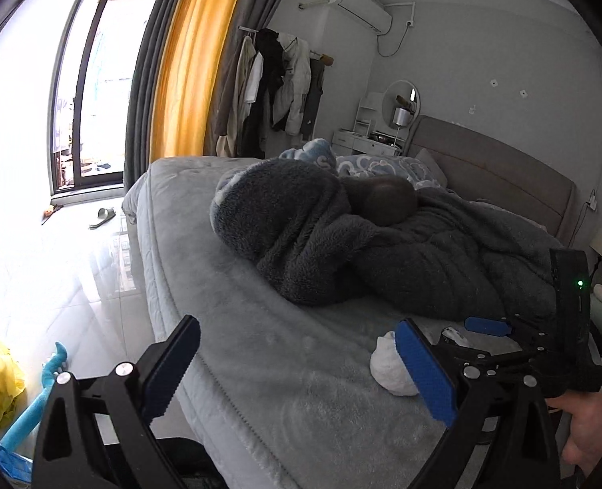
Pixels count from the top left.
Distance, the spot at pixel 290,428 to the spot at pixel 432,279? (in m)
0.289
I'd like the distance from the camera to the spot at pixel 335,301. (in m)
0.352
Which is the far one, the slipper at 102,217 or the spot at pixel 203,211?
slipper at 102,217
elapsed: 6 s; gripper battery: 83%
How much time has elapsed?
6 seconds have elapsed.
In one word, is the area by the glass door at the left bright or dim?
Bright
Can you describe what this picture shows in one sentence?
Robot grippers are in front of a bed with grey bedding and a rumpled dark fluffy blanket, in a room with grey and yellow curtains and clothes hanging on a rail.
